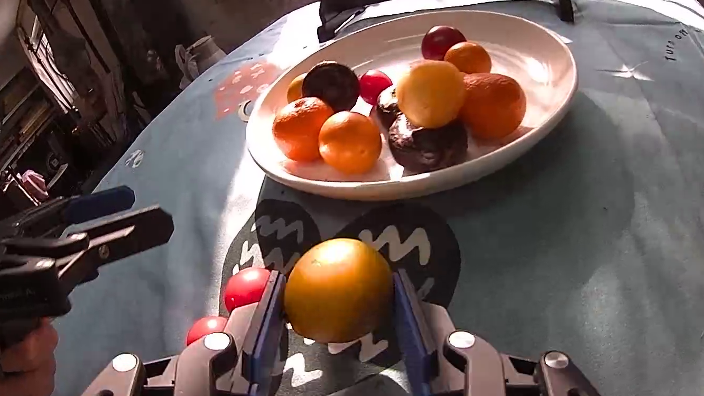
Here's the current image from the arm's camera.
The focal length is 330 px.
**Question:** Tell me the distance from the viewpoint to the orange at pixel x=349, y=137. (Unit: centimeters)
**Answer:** 17.9 centimeters

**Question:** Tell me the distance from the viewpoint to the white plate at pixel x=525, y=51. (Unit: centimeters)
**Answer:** 21.8 centimeters

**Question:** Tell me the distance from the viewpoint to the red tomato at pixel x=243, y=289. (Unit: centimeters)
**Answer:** 15.1 centimeters

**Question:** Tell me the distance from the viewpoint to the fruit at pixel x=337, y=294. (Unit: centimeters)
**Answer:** 10.2 centimeters

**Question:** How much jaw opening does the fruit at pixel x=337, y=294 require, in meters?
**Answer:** 0.038 meters

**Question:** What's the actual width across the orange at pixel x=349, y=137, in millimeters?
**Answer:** 37 millimeters

